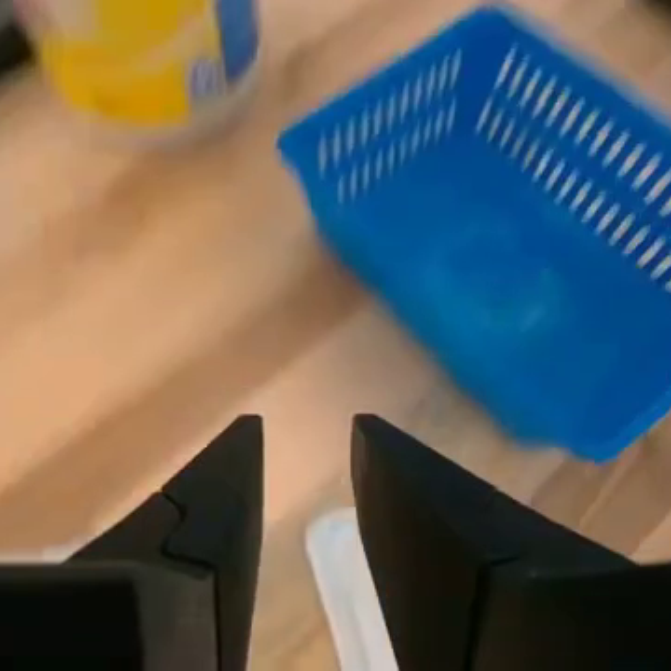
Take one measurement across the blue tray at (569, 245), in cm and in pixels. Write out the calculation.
Actual span ≈ 11.1 cm
Opposite edges: (416, 335), (651, 114)
Span in pixels = √((651 − 416)² + (335 − 114)²) = 323 px
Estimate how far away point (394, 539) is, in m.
0.082
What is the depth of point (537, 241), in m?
0.252
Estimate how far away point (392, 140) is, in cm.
25.5
